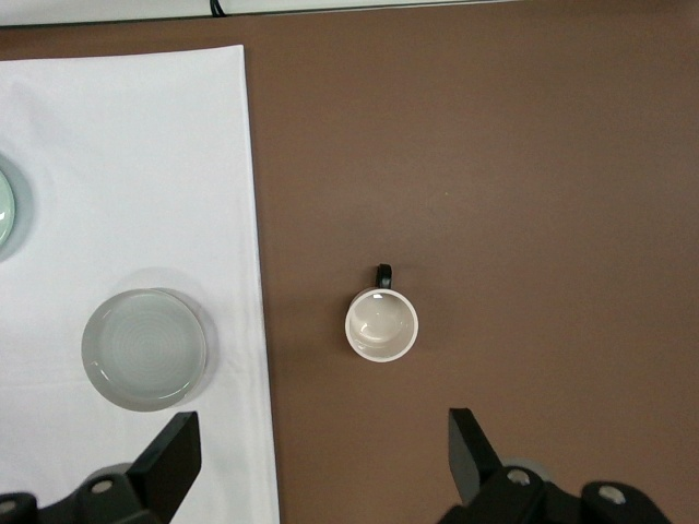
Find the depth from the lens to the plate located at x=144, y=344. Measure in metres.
0.631 metres
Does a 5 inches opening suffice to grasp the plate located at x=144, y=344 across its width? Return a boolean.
false
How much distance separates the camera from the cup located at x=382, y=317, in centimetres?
63.4 centimetres
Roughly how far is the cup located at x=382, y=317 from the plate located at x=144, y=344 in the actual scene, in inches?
14.2 inches
